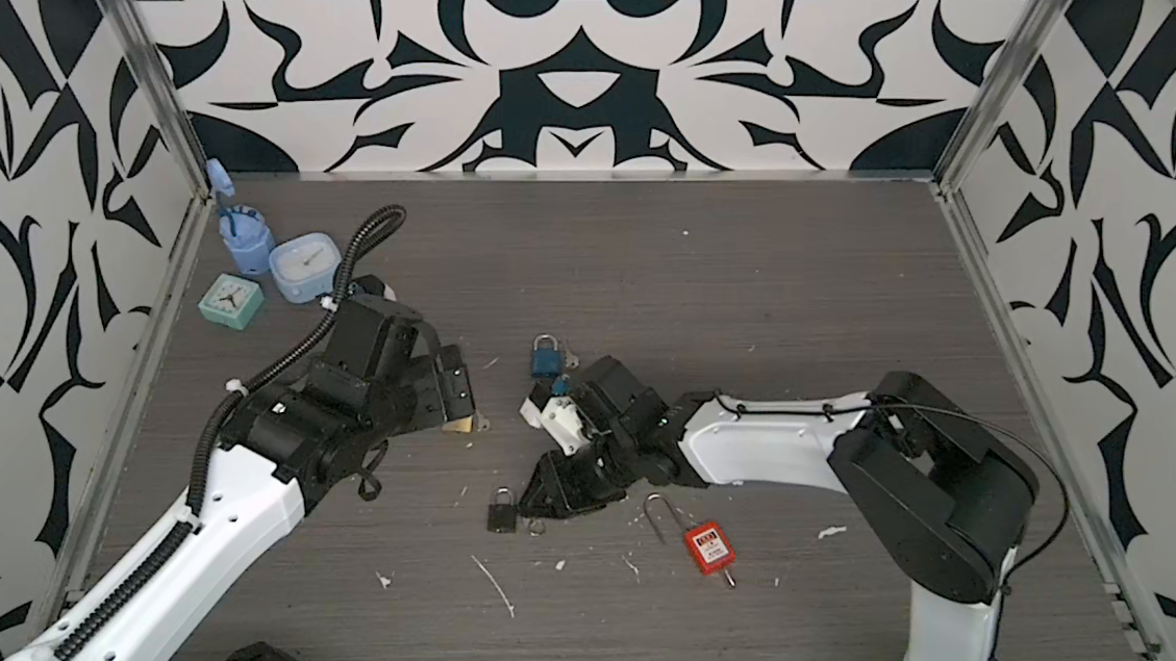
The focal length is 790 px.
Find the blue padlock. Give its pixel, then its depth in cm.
(545, 363), 101.7 cm
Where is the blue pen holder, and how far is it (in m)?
(248, 236), 1.061 m
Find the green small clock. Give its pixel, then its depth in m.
(230, 300), 1.057 m
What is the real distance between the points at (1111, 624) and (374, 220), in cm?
87.6
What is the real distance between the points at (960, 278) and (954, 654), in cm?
69.5
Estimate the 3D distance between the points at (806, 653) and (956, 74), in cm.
83.2
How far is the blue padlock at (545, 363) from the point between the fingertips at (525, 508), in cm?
19.5
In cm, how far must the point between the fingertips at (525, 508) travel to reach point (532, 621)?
11.8
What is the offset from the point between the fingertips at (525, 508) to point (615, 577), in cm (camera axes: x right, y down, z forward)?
9.8, 6.6, -3.0
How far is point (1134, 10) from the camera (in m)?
0.899
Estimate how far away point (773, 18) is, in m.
1.084
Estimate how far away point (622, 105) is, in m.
1.180
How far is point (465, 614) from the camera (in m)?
0.838
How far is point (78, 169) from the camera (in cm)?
97.0
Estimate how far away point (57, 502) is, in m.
0.927
